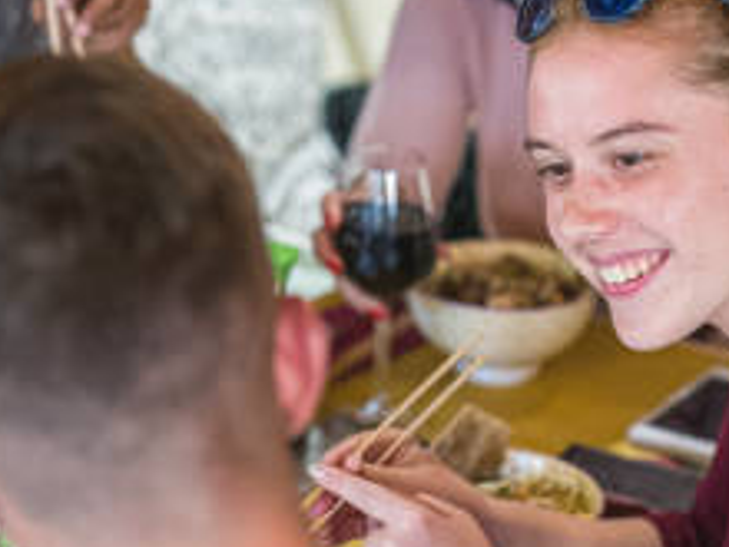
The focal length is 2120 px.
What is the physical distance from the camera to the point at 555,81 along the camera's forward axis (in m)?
1.54

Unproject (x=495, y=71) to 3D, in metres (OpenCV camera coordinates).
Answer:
(0.17, -0.26, 2.78)

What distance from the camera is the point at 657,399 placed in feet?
7.07

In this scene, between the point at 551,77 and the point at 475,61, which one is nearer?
the point at 551,77

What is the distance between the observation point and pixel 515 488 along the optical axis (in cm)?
184

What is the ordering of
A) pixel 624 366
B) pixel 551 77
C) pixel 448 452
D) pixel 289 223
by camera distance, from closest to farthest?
pixel 551 77 < pixel 448 452 < pixel 624 366 < pixel 289 223

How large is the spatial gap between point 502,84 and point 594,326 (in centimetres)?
55

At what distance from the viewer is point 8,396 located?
870mm

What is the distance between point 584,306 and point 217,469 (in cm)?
133

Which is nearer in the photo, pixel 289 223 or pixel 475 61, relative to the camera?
pixel 475 61

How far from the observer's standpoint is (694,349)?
7.44 ft

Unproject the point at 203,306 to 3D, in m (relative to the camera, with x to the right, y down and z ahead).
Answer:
(-0.07, 0.01, 0.87)

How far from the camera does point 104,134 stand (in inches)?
34.3

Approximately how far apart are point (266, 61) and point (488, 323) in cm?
142

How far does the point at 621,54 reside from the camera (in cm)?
151

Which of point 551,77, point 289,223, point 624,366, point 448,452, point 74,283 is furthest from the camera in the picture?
point 289,223

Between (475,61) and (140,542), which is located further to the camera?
(475,61)

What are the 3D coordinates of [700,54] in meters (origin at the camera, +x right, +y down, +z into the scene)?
(0.23, -0.15, 1.49)

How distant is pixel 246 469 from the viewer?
897 mm

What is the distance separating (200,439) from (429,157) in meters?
1.90

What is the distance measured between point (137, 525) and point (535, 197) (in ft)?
6.18

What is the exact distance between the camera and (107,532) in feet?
2.92

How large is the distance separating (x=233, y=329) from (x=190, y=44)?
2572 millimetres
